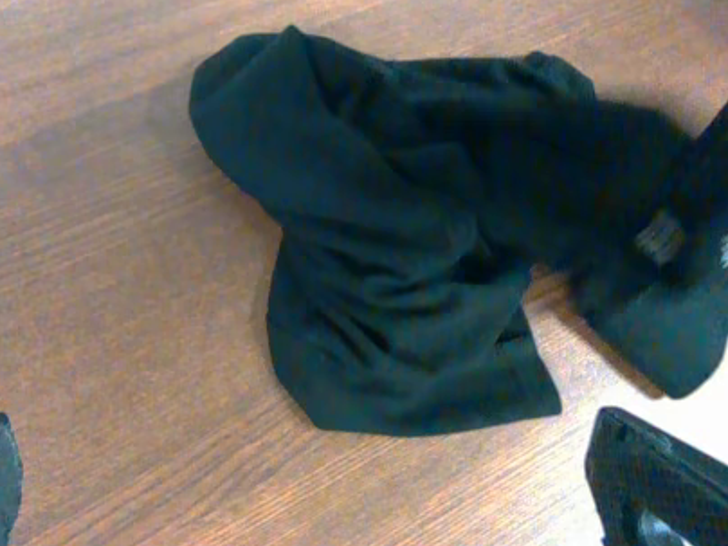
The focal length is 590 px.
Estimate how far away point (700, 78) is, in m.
0.470
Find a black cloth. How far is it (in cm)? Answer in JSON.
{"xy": [447, 170], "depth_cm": 33.0}
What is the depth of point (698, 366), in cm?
35.1
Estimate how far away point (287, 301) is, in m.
0.352
